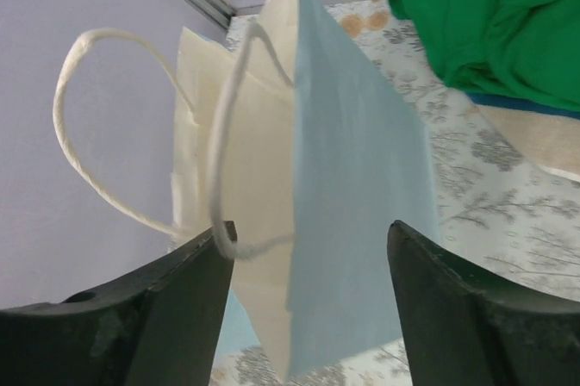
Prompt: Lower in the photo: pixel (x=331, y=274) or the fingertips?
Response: Pixel (x=331, y=274)

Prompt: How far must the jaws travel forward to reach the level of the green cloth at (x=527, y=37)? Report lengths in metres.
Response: 0.203 metres

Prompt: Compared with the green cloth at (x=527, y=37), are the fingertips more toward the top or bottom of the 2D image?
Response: Bottom

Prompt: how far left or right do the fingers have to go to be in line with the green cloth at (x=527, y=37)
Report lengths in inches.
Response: Right by 6.9 inches

